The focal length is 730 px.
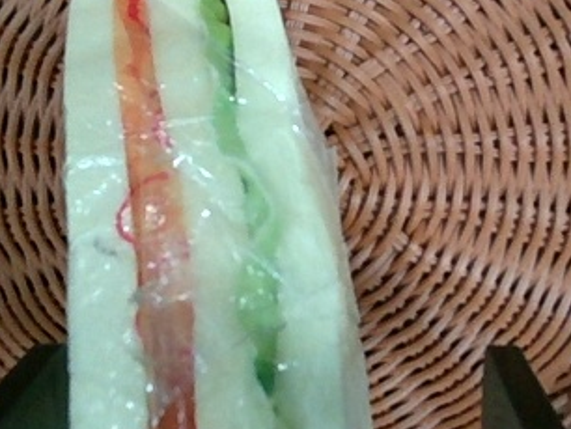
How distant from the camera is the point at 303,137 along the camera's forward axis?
151 mm

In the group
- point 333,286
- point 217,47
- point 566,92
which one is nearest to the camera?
point 333,286

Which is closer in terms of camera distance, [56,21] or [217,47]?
[217,47]

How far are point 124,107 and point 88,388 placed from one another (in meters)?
0.057

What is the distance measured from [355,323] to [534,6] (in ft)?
0.343

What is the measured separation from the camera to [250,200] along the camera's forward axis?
0.139 meters

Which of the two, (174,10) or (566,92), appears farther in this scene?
(566,92)

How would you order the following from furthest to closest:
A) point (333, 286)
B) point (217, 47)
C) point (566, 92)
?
point (566, 92)
point (217, 47)
point (333, 286)

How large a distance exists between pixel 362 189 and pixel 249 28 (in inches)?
2.64

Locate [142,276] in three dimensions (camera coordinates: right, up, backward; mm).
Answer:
(-25, -11, -133)

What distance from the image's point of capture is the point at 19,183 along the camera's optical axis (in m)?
0.217

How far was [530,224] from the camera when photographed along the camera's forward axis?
0.675ft

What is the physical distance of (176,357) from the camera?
4.91 inches

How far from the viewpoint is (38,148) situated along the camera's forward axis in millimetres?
212

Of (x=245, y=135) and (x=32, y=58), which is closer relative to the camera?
(x=245, y=135)

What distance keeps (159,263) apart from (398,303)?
0.331ft

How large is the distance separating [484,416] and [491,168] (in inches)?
2.98

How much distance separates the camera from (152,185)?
142 mm

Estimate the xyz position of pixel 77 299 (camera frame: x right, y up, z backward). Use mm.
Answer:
(-36, -15, -133)

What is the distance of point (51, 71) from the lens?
0.675 feet

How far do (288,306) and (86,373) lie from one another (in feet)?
0.115

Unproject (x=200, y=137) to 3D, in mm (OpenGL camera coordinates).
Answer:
(-17, 16, -146)

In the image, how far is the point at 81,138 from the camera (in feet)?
0.493
